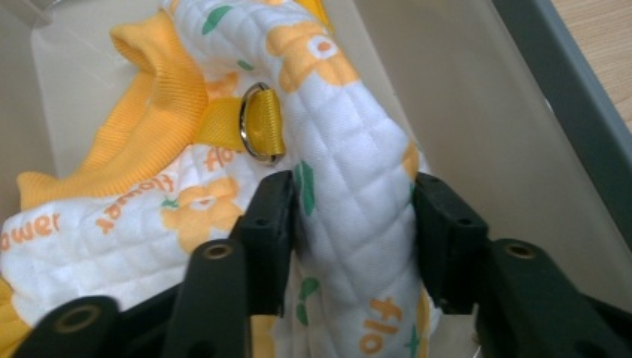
The distance between the lens and point column 374, row 75 is 17.8 cm.
From where the picture was taken, point column 73, row 281 is about 11.0 cm away.
Point column 78, row 146 lies at roughly 16.2 cm from the camera.
